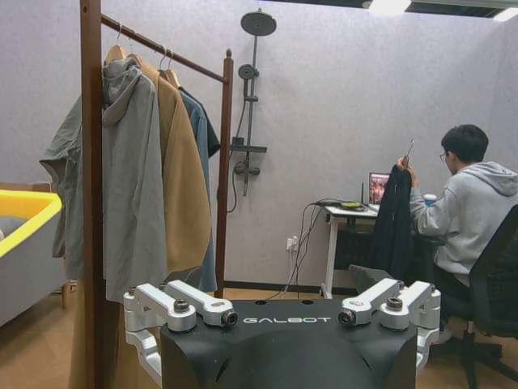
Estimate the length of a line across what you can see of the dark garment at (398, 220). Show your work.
Actual size: about 18.7 cm
Edge pixels: (376, 218), (412, 222)
Apparent size = sqrt((412 - 376)^2 + (222 - 218)^2) = 36 px
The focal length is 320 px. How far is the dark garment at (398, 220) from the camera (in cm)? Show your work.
Distance = focal length * actual size / apparent size = 320 * 18.7 / 36 = 166.2 cm
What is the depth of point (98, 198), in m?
0.91
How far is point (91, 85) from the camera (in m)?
0.86
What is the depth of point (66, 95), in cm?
235.7
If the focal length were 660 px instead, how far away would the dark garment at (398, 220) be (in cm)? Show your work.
Distance = focal length * actual size / apparent size = 660 * 18.7 / 36 = 342.8 cm
